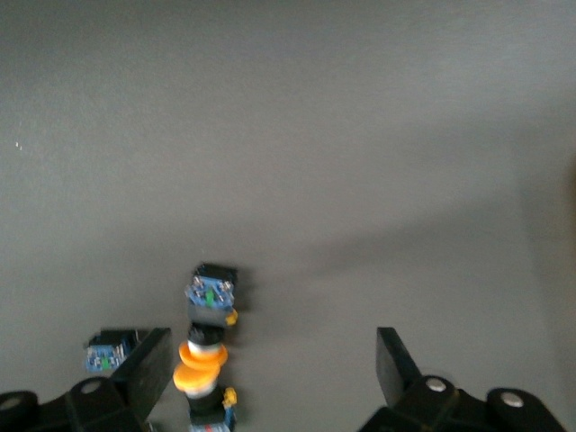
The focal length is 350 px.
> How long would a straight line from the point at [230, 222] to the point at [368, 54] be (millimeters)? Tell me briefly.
Straight line: 167 millimetres.
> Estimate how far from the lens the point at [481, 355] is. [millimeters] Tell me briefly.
It's 314 millimetres away.
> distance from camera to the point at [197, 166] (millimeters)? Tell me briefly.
Estimated at 275 millimetres.
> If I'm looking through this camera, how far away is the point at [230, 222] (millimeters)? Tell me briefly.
The depth is 287 millimetres.
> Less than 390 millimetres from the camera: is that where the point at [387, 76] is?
yep
